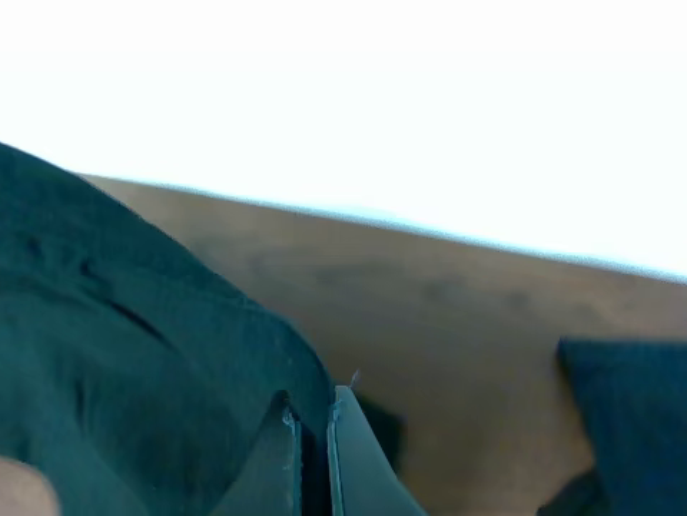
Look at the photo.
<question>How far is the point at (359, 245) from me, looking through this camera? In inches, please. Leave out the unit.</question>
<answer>25.5</answer>
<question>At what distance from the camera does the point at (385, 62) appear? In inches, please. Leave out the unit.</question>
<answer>18.2</answer>
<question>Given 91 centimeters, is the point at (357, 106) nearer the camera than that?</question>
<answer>yes</answer>
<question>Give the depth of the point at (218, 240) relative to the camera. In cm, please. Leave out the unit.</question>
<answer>67.8</answer>
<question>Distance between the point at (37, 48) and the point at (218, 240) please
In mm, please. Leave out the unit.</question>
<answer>359</answer>
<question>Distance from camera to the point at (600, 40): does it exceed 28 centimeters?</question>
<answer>yes</answer>
